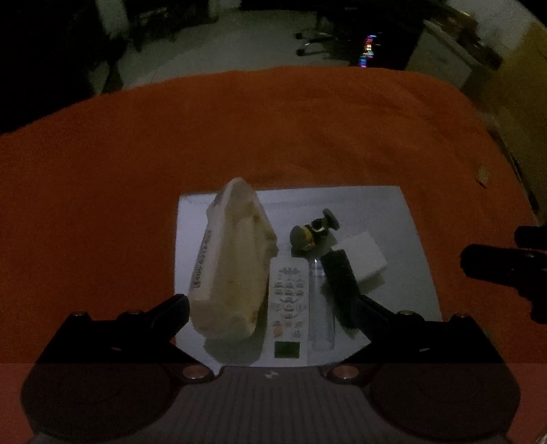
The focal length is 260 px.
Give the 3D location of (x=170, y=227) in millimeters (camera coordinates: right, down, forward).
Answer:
(-154, -24, 370)

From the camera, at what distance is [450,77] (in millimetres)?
664

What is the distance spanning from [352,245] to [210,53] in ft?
6.08

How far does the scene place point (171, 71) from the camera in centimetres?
134.4

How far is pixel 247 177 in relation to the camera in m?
0.41

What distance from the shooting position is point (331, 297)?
0.990 feet

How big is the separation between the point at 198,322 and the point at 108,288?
21.1 centimetres

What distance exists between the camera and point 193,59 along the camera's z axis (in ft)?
4.61

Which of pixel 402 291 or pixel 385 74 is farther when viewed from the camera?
pixel 385 74

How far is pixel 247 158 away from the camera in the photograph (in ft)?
1.40

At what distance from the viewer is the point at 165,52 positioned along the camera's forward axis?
146.6 cm

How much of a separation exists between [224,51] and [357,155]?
65.00 inches

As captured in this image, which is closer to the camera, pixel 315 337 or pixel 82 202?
pixel 315 337

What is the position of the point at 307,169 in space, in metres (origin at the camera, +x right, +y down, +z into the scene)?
(0.063, -0.126, 0.422)

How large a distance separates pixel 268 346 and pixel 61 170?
554 millimetres

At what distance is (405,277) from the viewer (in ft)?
1.08

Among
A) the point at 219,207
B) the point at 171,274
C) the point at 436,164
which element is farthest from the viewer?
the point at 436,164

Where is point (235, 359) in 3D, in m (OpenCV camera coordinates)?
(-0.040, 0.132, 0.270)

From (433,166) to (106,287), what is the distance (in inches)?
25.54

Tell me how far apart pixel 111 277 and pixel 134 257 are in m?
0.05

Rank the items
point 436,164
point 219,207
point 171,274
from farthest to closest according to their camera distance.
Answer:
point 436,164, point 171,274, point 219,207

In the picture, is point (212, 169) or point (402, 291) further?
point (212, 169)

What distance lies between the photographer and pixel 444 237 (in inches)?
15.08
